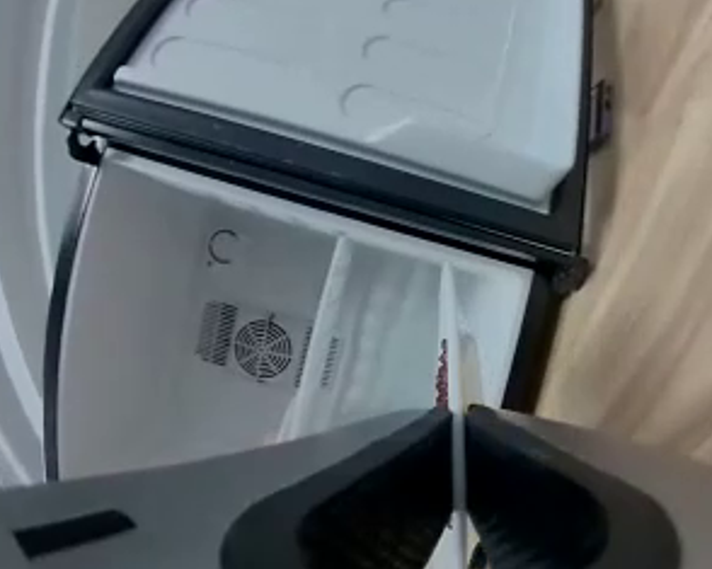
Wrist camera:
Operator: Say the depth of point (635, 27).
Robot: 0.242 m.
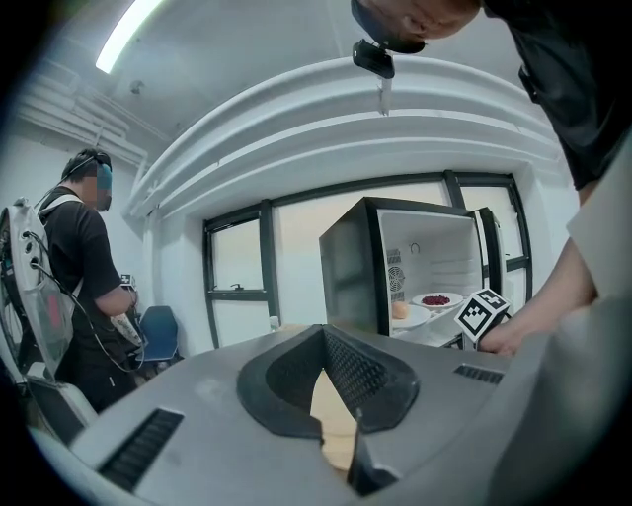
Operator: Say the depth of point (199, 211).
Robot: 1.312 m.
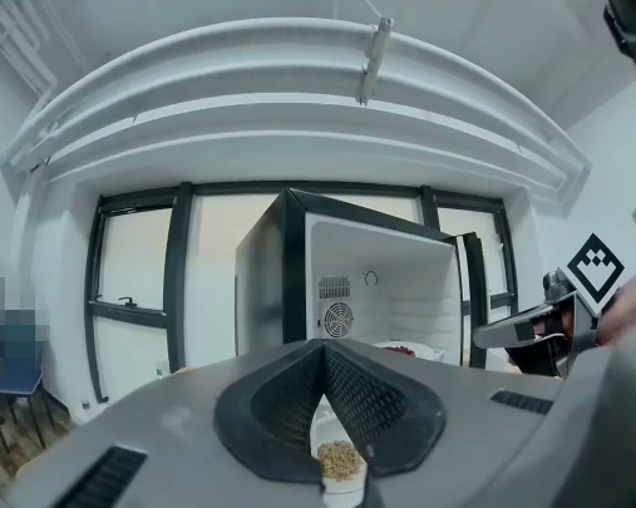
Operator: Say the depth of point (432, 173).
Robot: 1.047 m.
